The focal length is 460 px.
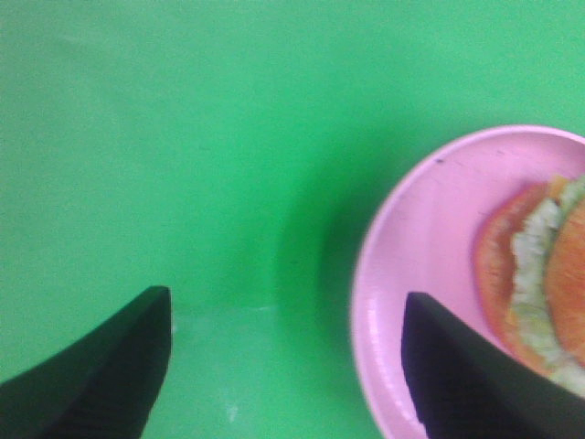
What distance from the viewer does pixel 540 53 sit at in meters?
0.274

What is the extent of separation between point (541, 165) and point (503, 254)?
55 millimetres

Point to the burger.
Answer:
[548,275]

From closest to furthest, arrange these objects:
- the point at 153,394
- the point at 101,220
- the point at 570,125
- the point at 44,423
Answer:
1. the point at 44,423
2. the point at 153,394
3. the point at 101,220
4. the point at 570,125

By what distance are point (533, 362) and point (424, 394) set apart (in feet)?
0.532

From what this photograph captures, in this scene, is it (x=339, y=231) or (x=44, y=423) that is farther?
(x=339, y=231)

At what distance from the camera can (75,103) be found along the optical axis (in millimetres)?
231

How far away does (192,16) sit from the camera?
244 millimetres

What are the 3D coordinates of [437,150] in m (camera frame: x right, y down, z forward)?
(0.080, -0.029, 0.254)

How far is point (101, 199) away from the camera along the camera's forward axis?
0.230m

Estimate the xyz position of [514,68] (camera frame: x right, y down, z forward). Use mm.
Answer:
(130, -79, 271)

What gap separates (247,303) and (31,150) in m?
0.131

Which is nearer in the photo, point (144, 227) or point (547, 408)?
point (547, 408)

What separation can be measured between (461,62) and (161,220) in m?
0.190

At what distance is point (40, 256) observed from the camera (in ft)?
0.734

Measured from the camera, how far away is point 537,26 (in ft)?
0.904

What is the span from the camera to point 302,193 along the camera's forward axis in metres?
0.246

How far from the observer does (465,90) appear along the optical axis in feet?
0.869
